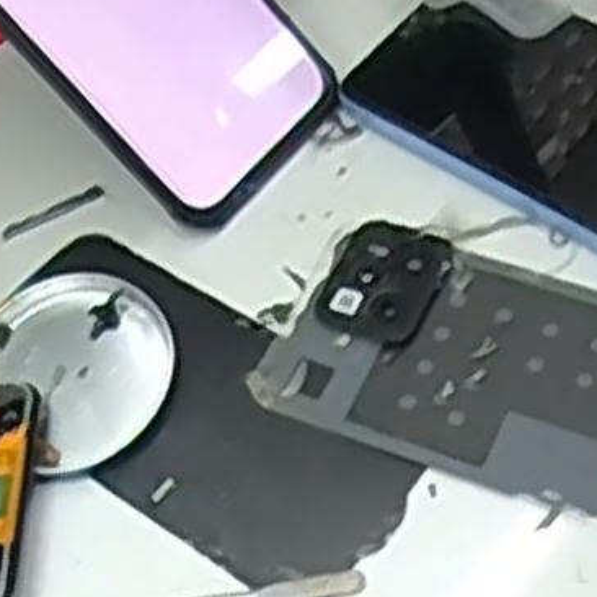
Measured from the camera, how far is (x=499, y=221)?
1.344ft

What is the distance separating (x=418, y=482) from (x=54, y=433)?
0.110 m

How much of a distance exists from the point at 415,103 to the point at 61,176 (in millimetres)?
273

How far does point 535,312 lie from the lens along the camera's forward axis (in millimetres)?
388

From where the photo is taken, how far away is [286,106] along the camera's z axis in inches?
17.05

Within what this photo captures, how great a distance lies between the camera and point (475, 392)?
37.4 centimetres

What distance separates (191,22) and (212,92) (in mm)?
24

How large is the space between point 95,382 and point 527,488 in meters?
0.133

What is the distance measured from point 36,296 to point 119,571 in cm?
9.5

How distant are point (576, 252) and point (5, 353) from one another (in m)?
0.181

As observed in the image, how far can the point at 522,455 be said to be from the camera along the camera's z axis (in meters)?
0.361

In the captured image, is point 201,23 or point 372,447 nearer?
point 372,447

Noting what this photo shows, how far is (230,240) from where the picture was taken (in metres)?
0.420

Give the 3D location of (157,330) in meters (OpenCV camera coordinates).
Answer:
(-0.043, 0.010, 0.393)

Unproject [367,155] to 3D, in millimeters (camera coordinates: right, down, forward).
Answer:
(24, -48, 433)

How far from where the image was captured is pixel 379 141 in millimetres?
436

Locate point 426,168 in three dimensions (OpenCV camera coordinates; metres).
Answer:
(0.043, -0.043, 0.424)

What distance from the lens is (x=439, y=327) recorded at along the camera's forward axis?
388 millimetres

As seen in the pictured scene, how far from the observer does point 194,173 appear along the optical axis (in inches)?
16.43
